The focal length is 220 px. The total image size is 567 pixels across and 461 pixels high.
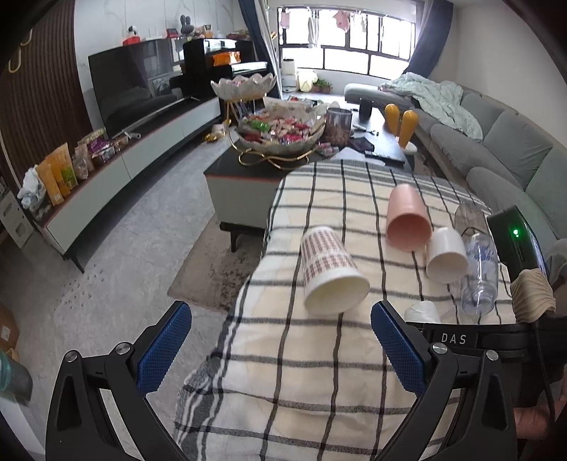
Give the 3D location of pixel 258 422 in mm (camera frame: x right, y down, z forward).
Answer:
(-23, 181, 161)

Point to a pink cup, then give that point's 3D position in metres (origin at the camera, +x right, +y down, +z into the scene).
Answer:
(407, 220), at (0.186, -0.030, 0.281)

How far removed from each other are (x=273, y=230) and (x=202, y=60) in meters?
2.284

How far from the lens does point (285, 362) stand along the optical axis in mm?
207

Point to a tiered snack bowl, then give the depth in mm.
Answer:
(280, 134), 605 mm

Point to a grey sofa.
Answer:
(497, 149)

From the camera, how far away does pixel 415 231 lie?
28.2 cm

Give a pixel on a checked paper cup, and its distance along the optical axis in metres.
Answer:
(329, 269), 0.209 metres

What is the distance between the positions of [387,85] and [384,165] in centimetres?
232.5

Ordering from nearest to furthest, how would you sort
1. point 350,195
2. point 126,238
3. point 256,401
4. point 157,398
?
1. point 256,401
2. point 350,195
3. point 157,398
4. point 126,238

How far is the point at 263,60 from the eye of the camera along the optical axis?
7.747ft

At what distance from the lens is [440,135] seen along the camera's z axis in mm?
1124

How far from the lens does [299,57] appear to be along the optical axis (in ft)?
10.640

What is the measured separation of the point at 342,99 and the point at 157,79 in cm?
288.5

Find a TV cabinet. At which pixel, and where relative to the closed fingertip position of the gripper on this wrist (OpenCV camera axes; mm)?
[124, 166], offset (-971, -498, 902)

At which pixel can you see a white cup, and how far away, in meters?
[446,260], 0.232 meters

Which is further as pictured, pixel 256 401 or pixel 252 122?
pixel 252 122

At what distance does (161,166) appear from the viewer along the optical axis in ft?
5.124

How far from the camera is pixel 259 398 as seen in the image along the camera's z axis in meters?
0.178

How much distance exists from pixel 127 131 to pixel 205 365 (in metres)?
1.737

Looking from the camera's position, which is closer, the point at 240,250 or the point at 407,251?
the point at 407,251

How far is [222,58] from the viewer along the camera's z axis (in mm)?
1584

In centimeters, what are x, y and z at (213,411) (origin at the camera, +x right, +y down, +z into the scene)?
(-6.9, 17.6, 16.6)
